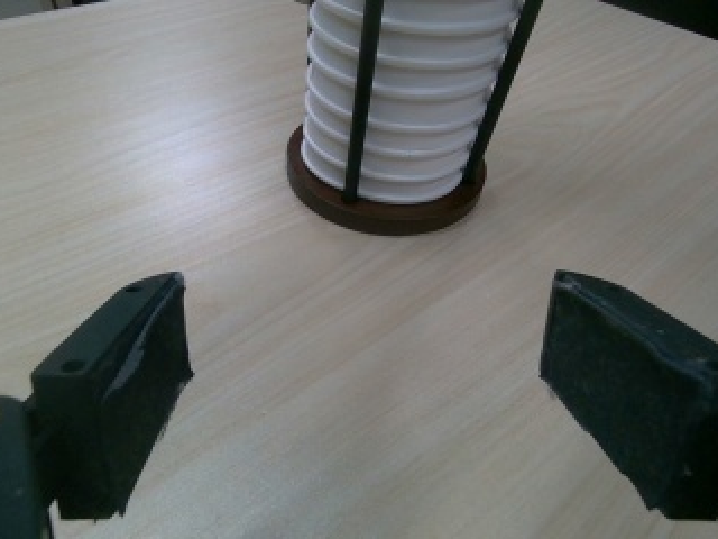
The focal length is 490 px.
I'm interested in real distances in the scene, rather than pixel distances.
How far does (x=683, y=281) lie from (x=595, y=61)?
0.242 meters

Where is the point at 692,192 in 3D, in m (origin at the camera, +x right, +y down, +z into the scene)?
(0.189, -0.044, 0.293)

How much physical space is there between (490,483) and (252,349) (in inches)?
3.78

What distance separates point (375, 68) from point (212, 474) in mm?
158

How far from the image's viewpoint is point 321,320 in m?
0.200

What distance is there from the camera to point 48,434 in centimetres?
6.2

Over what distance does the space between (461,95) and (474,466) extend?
0.141 m

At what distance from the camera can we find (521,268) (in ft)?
0.767

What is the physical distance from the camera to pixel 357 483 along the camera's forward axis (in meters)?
0.158

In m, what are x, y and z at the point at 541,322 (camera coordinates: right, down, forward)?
(0.077, 0.022, 0.213)

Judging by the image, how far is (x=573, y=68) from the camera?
39.4 cm

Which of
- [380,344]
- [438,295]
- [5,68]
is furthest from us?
[5,68]

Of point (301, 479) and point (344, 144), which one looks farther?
point (344, 144)

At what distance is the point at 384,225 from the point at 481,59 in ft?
0.266

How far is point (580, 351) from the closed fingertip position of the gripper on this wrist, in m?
0.047

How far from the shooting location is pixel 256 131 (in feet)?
0.955

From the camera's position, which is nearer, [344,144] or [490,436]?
[490,436]

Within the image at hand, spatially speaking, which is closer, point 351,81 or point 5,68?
point 351,81

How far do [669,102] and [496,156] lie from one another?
0.168 m

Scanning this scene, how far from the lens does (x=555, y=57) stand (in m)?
0.407

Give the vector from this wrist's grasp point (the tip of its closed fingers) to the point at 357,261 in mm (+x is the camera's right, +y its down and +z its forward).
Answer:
(-1, -11, 111)

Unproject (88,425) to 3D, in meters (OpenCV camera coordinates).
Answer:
(-0.037, 0.021, 0.063)

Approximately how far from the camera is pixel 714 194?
29.3cm

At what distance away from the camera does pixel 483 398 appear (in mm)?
185

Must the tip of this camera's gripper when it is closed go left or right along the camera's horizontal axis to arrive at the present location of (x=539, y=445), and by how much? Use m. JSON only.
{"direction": "right", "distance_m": 0.063}

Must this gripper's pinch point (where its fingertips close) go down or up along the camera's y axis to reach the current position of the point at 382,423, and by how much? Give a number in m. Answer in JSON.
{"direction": "down", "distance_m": 0.047}

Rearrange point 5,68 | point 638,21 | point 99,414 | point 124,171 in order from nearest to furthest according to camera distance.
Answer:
point 99,414
point 124,171
point 5,68
point 638,21
